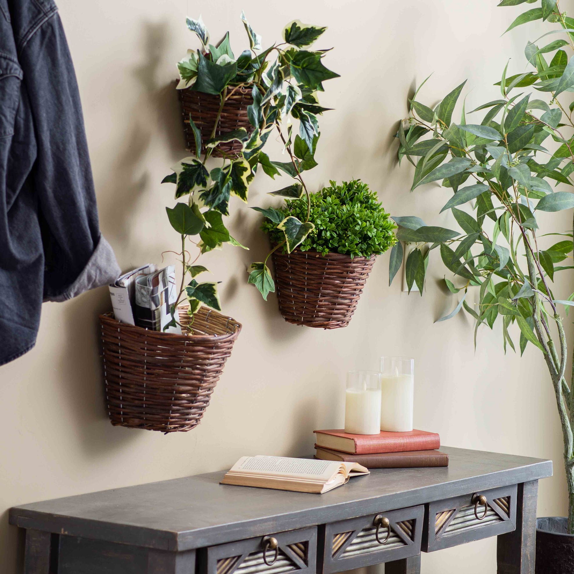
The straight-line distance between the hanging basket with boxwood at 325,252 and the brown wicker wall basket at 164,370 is 0.4 m.
